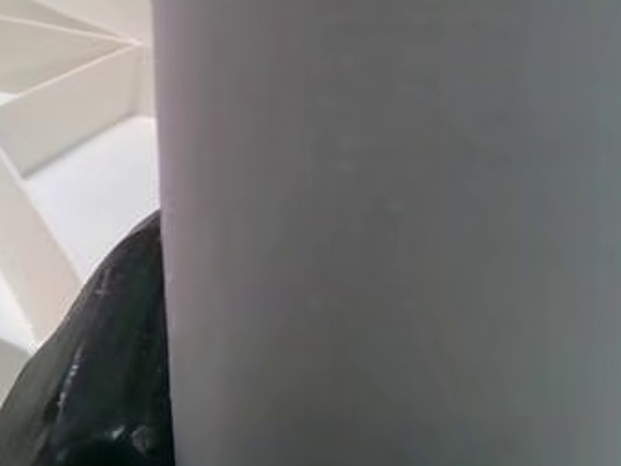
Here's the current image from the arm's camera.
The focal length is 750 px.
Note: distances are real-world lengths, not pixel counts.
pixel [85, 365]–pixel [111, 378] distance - 0.1 in
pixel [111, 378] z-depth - 2.4 in
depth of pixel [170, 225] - 2.3 in
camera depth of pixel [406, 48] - 1.9 in
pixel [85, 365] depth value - 2.5 in
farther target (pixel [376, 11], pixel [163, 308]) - pixel [163, 308]
